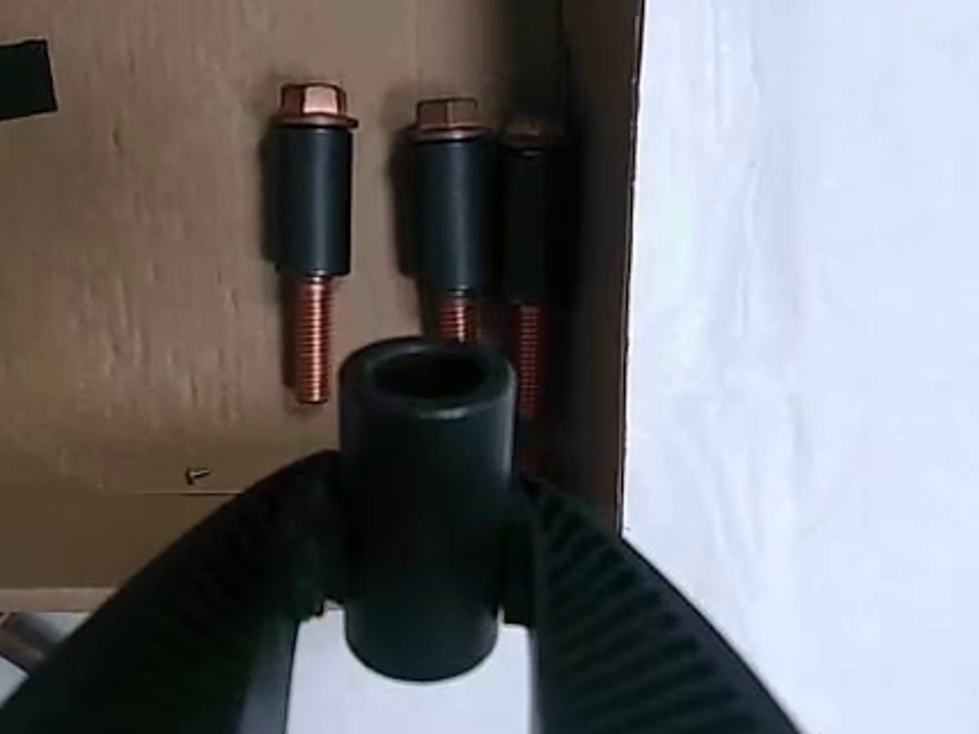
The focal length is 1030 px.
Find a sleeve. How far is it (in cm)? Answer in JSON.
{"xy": [425, 409], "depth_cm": 12.0}
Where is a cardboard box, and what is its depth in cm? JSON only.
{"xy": [49, 547], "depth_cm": 21.5}
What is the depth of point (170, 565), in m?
0.114
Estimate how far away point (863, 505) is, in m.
0.251
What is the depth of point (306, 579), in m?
0.120
